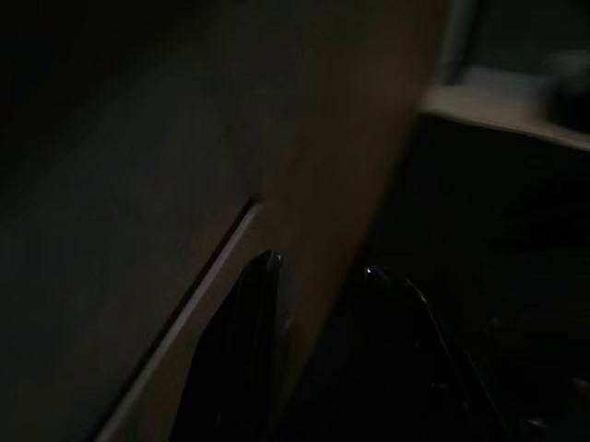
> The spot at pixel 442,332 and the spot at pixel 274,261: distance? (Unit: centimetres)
4.6 centimetres.
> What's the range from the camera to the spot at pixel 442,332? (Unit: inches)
3.2 inches.
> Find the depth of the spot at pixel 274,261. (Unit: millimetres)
103 millimetres.
